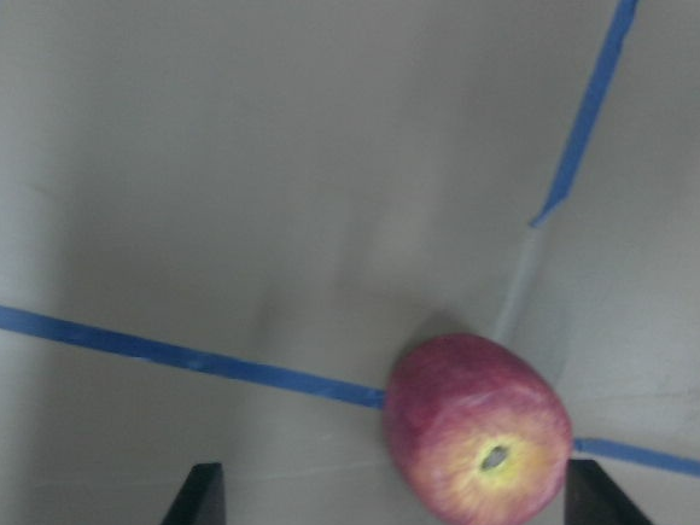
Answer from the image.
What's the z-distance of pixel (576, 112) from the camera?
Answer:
25.2 centimeters
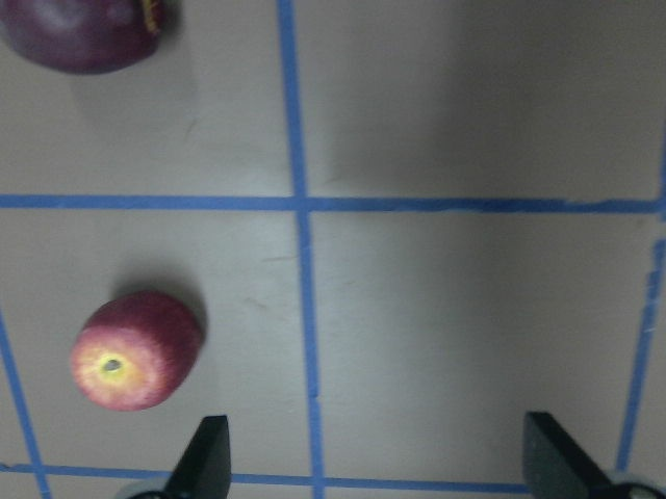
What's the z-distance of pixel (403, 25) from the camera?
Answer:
28.9 centimeters
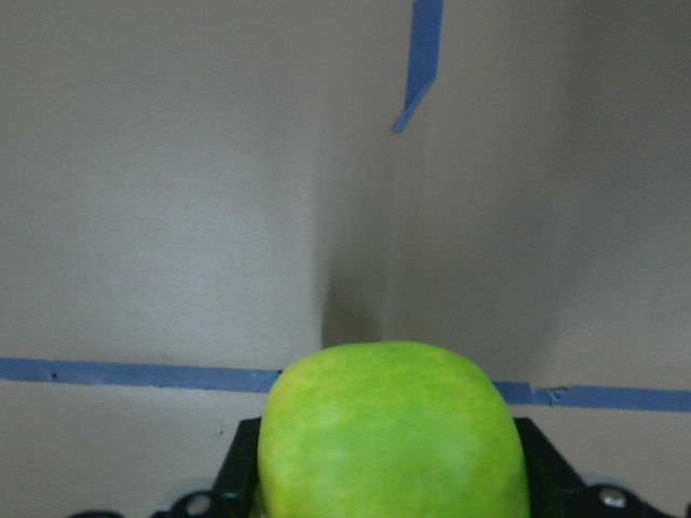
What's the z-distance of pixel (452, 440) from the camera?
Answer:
13.1 centimeters
